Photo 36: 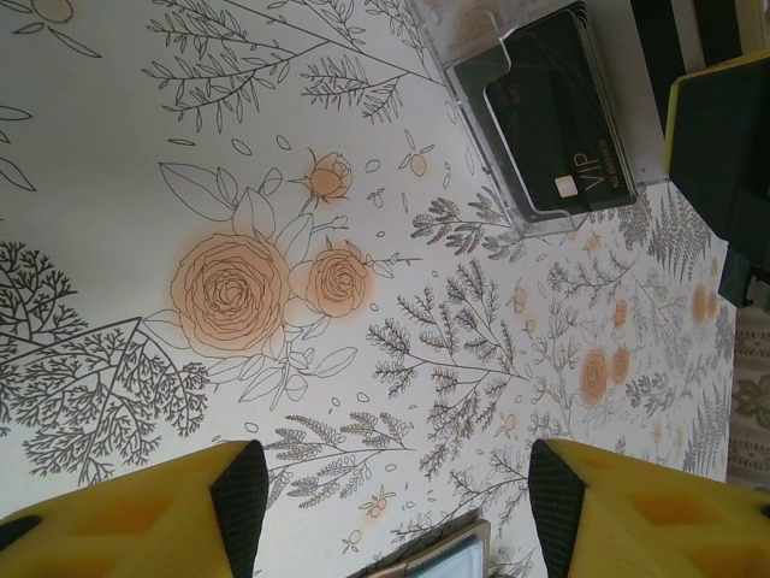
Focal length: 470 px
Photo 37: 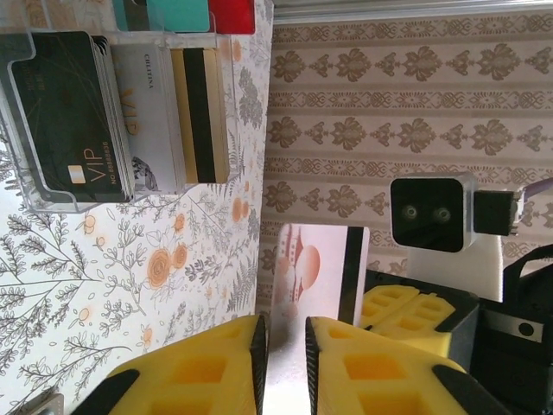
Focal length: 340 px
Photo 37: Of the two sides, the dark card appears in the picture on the left.
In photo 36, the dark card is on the right.
